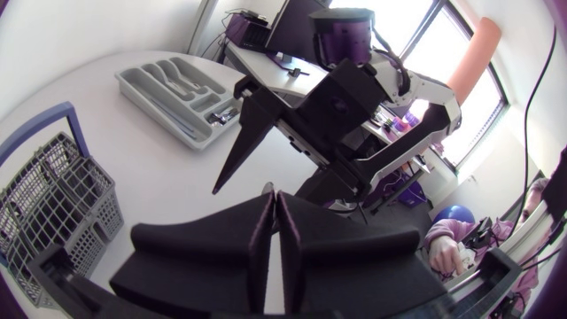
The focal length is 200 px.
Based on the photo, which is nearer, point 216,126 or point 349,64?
point 349,64

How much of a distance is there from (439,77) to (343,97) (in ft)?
9.408

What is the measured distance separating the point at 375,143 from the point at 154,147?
185.7cm

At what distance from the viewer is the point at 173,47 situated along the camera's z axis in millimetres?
1013

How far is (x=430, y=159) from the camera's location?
2284mm

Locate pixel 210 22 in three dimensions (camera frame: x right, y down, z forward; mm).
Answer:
(-451, -849, 1163)

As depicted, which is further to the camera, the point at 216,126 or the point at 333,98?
the point at 216,126

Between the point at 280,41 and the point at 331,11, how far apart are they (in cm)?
110.8

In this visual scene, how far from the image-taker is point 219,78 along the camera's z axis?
777mm

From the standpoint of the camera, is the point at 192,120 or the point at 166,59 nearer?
the point at 192,120

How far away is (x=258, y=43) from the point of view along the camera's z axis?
1280 mm

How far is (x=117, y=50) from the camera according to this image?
588mm

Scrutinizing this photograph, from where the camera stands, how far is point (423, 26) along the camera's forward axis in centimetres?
163.7

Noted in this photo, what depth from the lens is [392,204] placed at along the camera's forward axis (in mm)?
2151

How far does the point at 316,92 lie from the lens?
0.491ft

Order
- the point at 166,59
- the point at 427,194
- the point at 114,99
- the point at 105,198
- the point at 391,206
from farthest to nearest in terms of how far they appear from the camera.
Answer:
the point at 427,194 > the point at 391,206 > the point at 166,59 > the point at 114,99 > the point at 105,198

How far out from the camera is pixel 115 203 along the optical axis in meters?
0.207

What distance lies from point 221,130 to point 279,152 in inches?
7.62

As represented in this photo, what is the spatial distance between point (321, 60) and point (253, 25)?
46.62 inches

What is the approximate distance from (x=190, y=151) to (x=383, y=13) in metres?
2.508

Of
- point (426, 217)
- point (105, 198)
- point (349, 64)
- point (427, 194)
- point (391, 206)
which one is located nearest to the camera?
point (349, 64)

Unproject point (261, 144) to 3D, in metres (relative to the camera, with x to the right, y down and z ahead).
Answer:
(-0.039, 0.001, 0.592)

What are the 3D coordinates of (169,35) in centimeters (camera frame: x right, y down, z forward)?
(-59.7, -61.5, 90.4)
